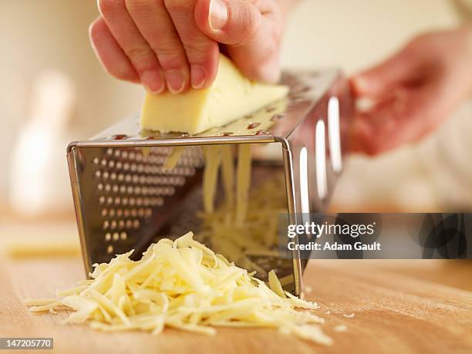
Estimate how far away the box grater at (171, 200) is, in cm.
43.7
